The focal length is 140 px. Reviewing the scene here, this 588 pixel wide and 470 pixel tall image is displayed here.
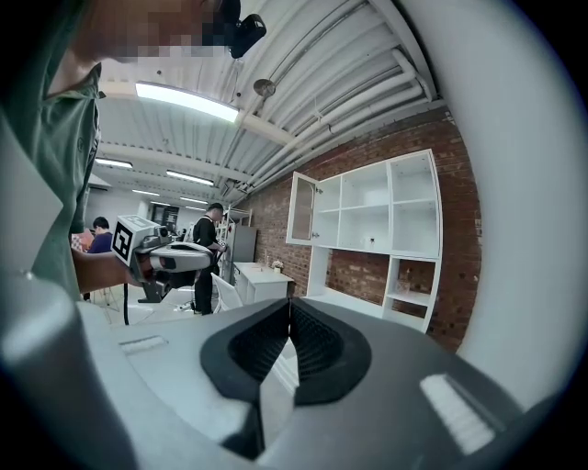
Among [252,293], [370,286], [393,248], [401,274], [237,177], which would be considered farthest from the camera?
[237,177]

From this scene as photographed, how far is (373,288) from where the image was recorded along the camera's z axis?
3.546 ft

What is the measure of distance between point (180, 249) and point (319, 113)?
1.676 metres

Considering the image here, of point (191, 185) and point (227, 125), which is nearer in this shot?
point (227, 125)

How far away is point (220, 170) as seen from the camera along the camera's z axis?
119.15 inches

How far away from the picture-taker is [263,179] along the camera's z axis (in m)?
2.841

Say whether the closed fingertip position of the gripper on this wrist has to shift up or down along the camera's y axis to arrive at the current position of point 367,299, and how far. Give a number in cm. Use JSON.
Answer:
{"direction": "down", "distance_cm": 57.2}

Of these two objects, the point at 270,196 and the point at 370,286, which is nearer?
the point at 370,286

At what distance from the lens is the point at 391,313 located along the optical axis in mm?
828

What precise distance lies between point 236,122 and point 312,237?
1.680 meters

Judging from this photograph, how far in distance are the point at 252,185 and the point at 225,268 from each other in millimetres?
2115

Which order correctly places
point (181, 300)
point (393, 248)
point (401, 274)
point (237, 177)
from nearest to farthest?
point (393, 248) < point (401, 274) < point (181, 300) < point (237, 177)

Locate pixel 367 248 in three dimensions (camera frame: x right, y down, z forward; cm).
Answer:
(54.6, 12.4, 92.3)

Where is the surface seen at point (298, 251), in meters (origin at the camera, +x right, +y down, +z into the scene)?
(0.093, 0.309, 2.031)

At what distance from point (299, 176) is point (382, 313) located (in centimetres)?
127.7

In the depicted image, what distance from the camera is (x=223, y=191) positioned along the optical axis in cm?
414.3

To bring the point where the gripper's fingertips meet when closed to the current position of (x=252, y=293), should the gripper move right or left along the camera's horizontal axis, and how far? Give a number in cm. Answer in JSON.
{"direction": "left", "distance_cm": 51.2}

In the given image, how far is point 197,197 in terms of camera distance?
162.47 inches

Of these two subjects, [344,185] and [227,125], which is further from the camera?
[227,125]

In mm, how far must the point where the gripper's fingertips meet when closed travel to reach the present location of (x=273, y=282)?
1784

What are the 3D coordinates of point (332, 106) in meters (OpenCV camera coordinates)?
(0.487, -1.515, 1.315)

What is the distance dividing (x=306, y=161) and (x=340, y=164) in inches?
27.99

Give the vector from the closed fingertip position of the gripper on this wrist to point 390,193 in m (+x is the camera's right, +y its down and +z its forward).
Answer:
(0.670, -0.307, 0.696)

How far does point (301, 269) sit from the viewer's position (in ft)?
6.243

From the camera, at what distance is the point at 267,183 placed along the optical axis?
312.7 centimetres

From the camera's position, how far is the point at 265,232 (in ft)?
9.761

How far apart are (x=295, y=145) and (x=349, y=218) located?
122.5 centimetres
